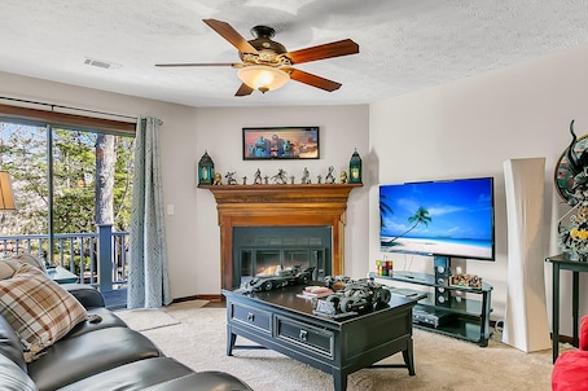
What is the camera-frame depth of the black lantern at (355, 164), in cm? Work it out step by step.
Edge pixels: (355, 149), (355, 184)
Actual span across the line of sight ≈ 40.4 cm
Span in the image = 184 - 149 = 35 px
Focal length ≈ 410 px
Distance = focal length · actual span / span in the image = 410 · 40.4 / 35 = 473.3 cm
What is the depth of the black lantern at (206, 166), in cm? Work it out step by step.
Edge pixels: (206, 151), (207, 185)
Actual span across the line of sight ≈ 40.7 cm
Span in the image = √((207 - 206)² + (185 - 151)²) = 34 px
Distance = focal length · actual span / span in the image = 410 · 40.7 / 34 = 490.8 cm
